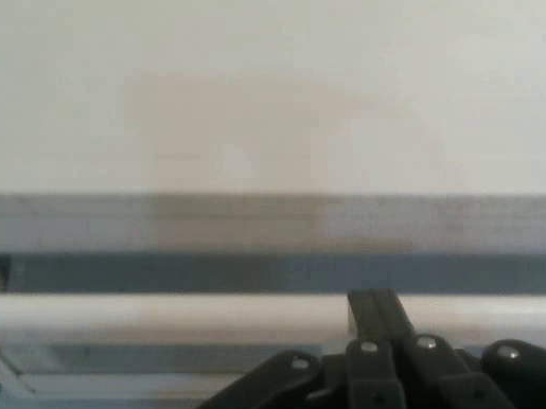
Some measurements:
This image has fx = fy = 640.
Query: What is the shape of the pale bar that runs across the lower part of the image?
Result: It is long, straight and narrow.
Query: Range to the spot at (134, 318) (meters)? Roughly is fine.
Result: Close to 0.26m.
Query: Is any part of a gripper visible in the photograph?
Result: Yes, part of a gripper is visible at the bottom of the photograph.
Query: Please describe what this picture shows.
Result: The picture shows a blurry, pale flat surface with a grey edge, a light horizontal bar below it, and a black mechanical gripper with round silver-coloured fasteners at the lower right.
